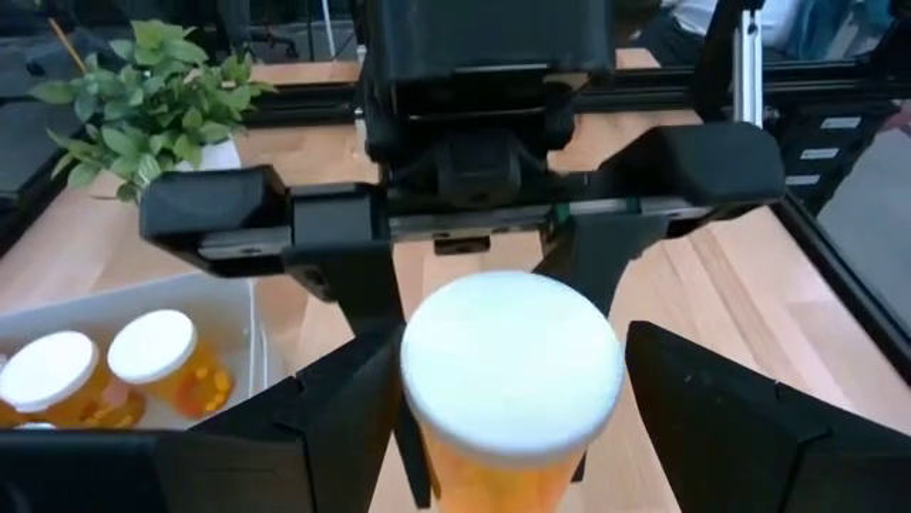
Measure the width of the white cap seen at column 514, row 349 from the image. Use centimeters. roughly 4.5 centimetres
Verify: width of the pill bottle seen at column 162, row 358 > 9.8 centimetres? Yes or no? no
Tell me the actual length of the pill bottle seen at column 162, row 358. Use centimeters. It measures roughly 7.6 centimetres.
